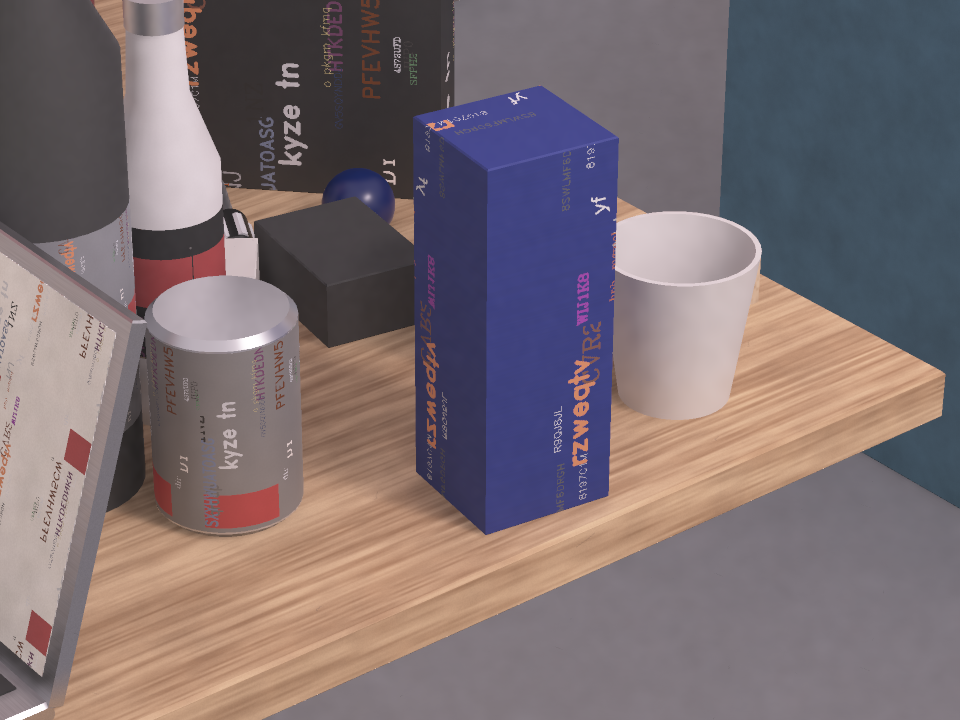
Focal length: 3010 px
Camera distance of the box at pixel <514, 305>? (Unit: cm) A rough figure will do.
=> It's roughly 142cm from the lens.
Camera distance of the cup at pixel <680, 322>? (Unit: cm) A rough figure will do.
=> It's roughly 153cm from the lens.
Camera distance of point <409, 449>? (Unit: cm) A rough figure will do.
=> It's roughly 155cm from the lens.
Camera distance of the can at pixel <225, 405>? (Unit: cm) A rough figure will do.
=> It's roughly 143cm from the lens.
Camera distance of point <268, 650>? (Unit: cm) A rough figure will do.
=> It's roughly 139cm from the lens.
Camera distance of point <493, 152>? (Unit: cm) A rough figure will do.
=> It's roughly 139cm from the lens.
